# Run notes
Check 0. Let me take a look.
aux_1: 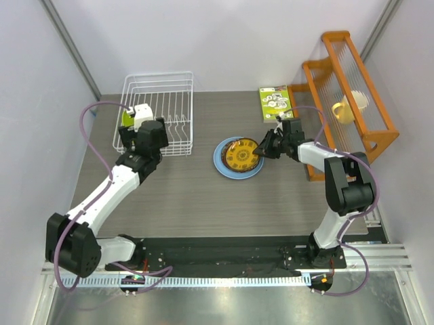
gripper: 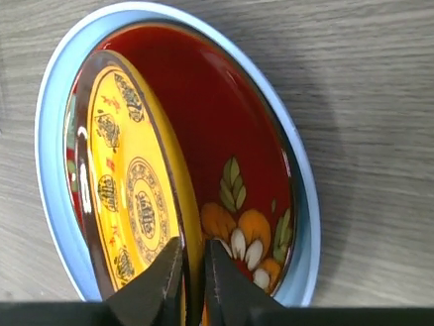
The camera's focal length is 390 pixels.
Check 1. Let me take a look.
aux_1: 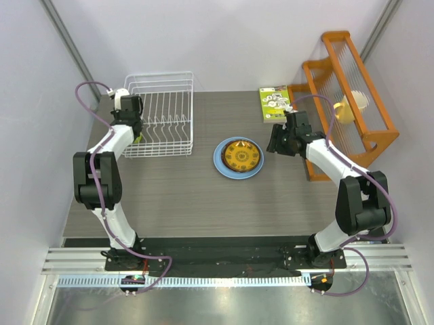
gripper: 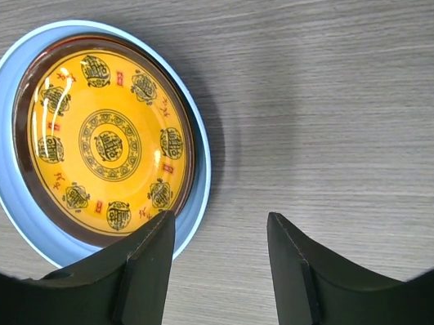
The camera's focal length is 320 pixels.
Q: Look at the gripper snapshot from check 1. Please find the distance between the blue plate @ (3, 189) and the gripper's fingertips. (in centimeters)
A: Around 22.3 centimeters to the blue plate @ (3, 189).
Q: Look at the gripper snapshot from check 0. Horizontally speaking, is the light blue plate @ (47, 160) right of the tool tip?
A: no
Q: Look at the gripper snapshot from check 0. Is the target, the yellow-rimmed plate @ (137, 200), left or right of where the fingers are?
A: That's left.
